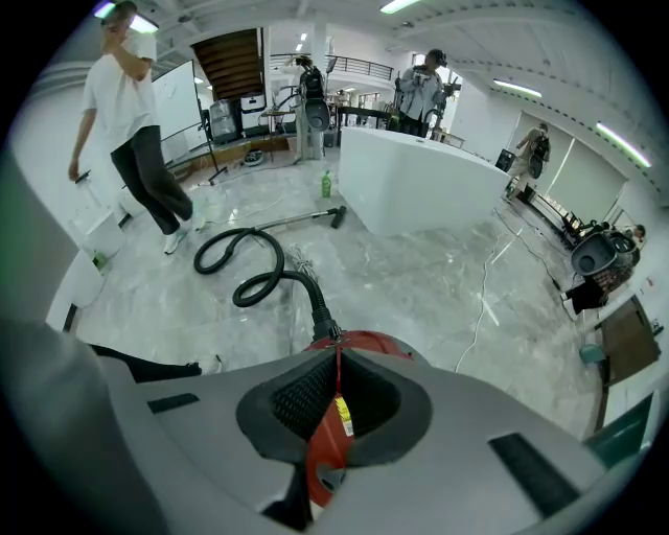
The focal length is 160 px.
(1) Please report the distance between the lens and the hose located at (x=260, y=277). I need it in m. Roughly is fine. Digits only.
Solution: 0.75
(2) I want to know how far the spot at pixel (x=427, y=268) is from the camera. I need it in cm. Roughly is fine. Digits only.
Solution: 88
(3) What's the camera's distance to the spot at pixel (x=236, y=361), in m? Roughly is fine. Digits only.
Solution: 0.54
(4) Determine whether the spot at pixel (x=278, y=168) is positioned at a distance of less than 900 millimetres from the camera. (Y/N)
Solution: N
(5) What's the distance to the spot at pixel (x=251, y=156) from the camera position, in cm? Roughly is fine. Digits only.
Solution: 206
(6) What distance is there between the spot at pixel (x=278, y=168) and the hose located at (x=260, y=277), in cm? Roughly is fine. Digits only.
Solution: 190
